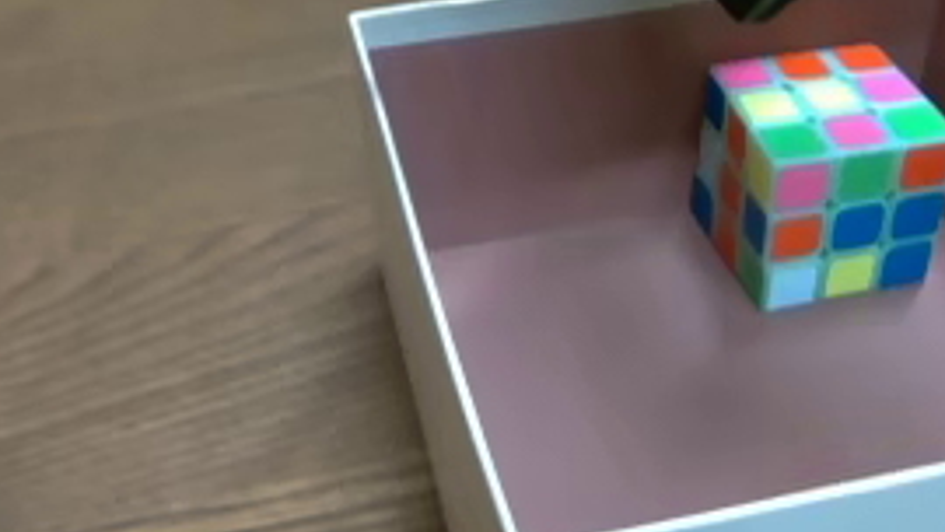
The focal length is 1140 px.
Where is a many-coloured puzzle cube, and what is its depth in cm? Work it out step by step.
Location: (824, 145)
Edges: (807, 54), (844, 296)
Span in the image = √((844 − 807)² + (296 − 54)²) = 245 px
True span ≈ 7.4 cm
Distance from the camera = focal length × true span ÷ span in the image = 1140 × 7.4 ÷ 245 = 34.4 cm
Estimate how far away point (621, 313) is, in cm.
34.8
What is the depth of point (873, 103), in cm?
33.0
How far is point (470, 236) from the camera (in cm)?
37.2
